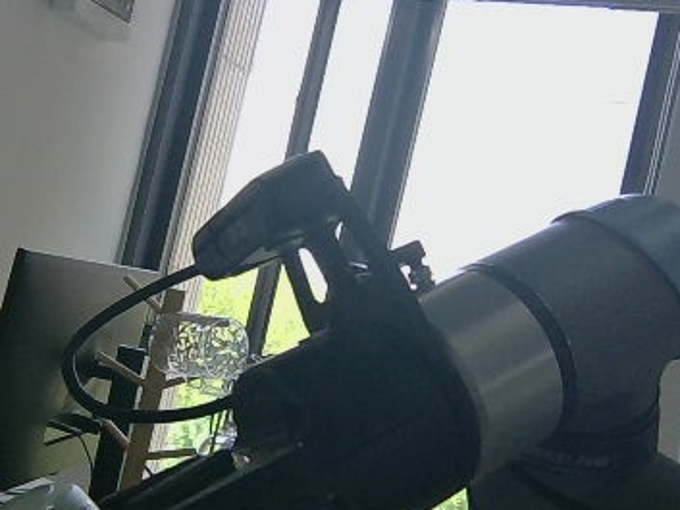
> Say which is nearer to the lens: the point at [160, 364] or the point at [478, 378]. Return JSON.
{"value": "point at [478, 378]"}
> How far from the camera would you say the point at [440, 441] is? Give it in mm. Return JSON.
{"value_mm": 322}
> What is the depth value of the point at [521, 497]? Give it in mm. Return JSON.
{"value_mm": 412}
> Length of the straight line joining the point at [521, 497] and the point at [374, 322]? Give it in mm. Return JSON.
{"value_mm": 140}
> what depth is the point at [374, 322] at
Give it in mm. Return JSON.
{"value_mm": 326}
